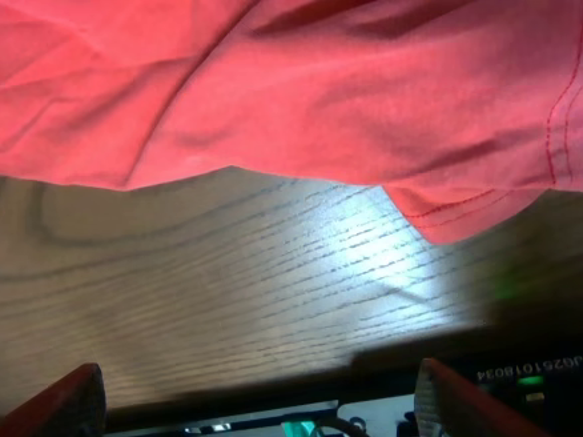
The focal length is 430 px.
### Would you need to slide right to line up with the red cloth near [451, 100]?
Yes.

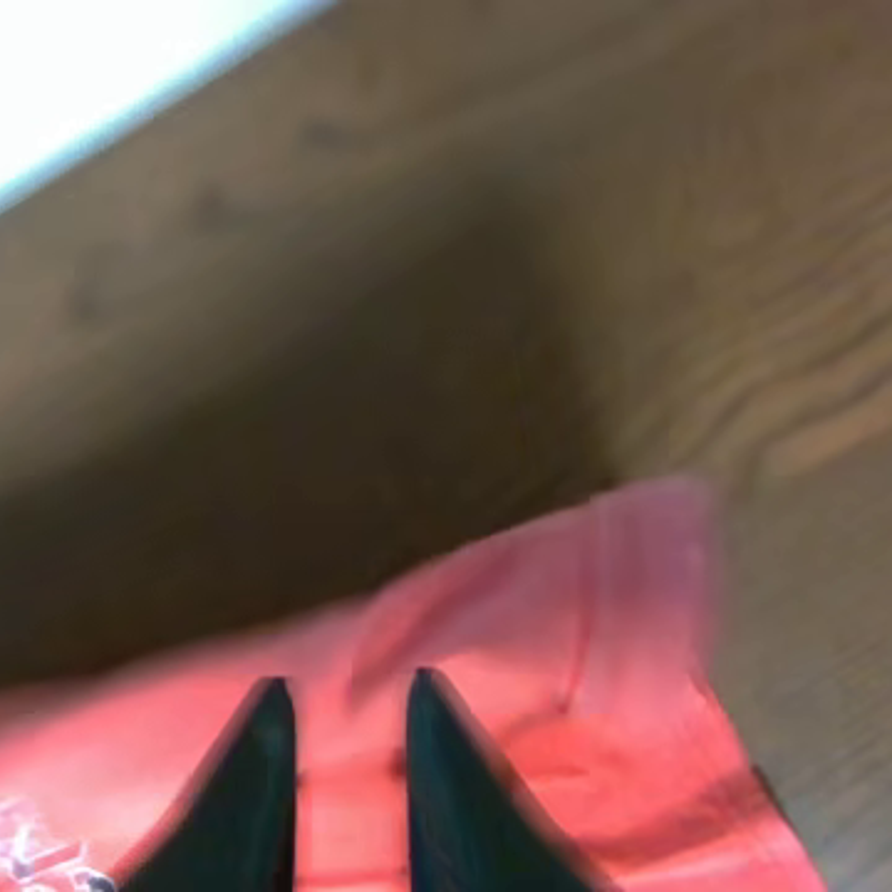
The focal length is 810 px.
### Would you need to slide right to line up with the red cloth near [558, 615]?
Yes.

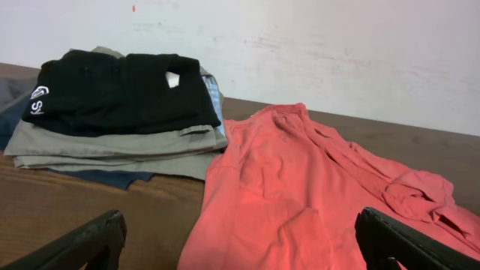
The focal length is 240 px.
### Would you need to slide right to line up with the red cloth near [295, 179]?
Yes.

